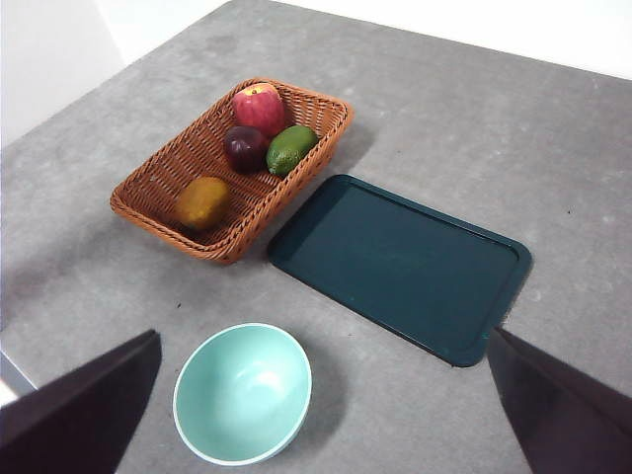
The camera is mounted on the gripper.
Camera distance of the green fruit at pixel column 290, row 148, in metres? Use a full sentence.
In this image, the depth of the green fruit at pixel column 290, row 148 is roughly 0.557m.
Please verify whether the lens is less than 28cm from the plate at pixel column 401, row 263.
No
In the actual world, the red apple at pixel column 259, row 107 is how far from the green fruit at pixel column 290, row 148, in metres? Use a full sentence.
The Euclidean distance from the red apple at pixel column 259, row 107 to the green fruit at pixel column 290, row 148 measures 0.086m.
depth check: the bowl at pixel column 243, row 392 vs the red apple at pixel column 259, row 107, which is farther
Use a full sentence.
In this photo, of the bowl at pixel column 243, row 392 and the red apple at pixel column 259, row 107, the more distant one is the red apple.
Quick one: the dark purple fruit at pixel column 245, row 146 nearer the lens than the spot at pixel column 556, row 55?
Yes
